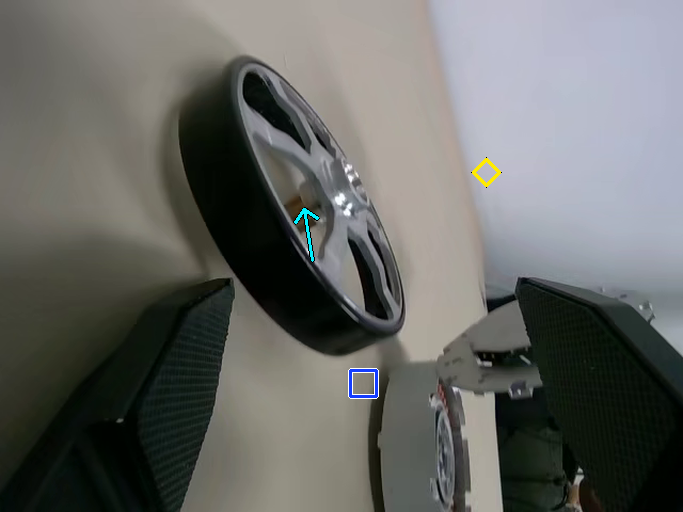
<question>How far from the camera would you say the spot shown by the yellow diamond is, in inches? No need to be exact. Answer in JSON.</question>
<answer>{"estimate_in": 31}</answer>
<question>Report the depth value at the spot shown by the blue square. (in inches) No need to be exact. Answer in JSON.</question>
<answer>{"estimate_in": 7}</answer>
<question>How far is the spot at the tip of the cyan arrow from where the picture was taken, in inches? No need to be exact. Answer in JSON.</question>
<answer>{"estimate_in": 5}</answer>
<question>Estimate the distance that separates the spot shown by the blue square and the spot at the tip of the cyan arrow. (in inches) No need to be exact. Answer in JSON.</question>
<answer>{"estimate_in": 4}</answer>
